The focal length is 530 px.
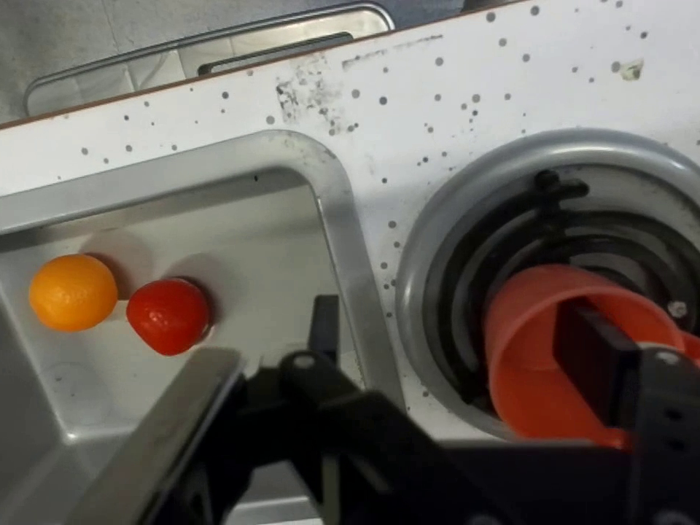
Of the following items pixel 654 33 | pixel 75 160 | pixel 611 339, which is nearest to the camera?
pixel 611 339

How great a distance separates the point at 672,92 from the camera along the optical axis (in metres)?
0.19

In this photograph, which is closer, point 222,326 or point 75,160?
point 75,160

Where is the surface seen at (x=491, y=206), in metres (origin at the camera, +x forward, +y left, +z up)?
(0.201, -0.053, 0.021)

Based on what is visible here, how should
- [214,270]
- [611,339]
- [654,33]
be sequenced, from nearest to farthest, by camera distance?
[611,339]
[654,33]
[214,270]

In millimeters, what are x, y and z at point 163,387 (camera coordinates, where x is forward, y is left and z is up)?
(326, 112, -76)

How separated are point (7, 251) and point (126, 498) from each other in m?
0.28

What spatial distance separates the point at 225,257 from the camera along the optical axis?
29.4cm

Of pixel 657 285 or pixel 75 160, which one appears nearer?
pixel 657 285

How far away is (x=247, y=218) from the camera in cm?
28.4

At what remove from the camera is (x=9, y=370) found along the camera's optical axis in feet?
1.04

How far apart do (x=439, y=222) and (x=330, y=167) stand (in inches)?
1.89

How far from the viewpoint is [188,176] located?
0.23 metres

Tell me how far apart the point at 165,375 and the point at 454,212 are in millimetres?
211

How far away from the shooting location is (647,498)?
0.07m

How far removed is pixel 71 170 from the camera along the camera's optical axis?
0.756 ft

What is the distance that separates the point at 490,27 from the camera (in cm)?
19.2

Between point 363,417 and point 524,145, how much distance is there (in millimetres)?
142

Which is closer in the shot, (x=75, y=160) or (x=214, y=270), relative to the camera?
(x=75, y=160)

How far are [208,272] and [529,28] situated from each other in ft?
0.66

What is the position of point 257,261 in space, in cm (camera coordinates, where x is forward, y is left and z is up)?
(29.1, 5.0, 0.1)

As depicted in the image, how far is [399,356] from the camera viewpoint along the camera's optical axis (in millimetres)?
234

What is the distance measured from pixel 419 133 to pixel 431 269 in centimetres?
5.3
